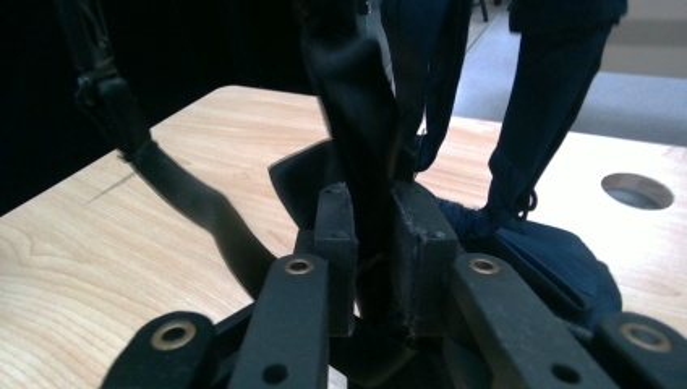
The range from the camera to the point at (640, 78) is 177.0 centimeters.
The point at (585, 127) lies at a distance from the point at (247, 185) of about 164.3 centimeters.
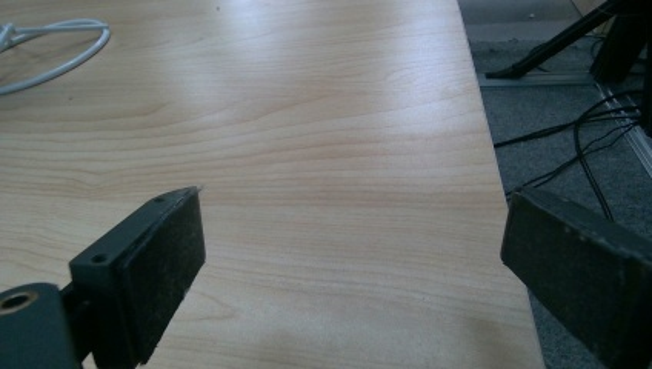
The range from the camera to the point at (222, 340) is 11.9 centimeters.
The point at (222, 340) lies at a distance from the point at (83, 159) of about 15.4 centimeters.
